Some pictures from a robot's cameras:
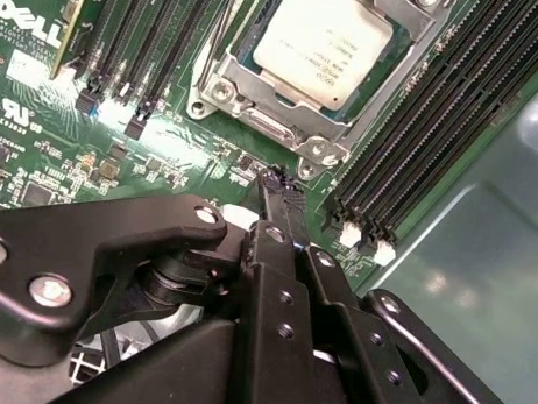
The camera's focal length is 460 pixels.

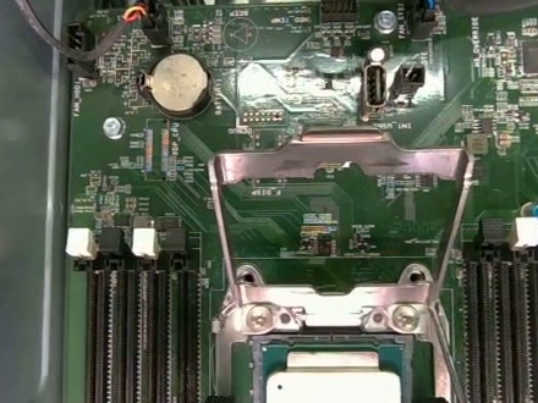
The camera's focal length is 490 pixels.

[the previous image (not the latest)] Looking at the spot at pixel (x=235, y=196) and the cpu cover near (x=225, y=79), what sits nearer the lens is the cpu cover near (x=225, y=79).
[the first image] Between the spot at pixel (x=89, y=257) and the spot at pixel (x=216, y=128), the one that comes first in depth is the spot at pixel (x=89, y=257).
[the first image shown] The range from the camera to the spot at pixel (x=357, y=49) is 18.1 cm.
